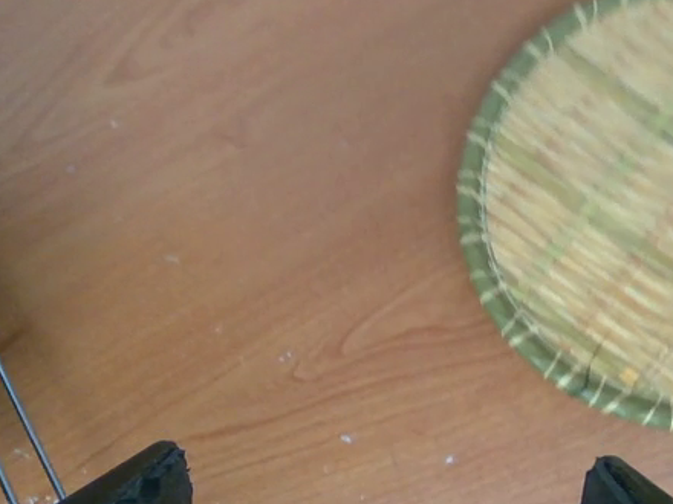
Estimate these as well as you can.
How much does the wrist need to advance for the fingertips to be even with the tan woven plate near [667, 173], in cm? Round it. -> Approximately 16 cm
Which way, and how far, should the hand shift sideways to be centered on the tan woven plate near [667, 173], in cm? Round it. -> 11 cm to the right
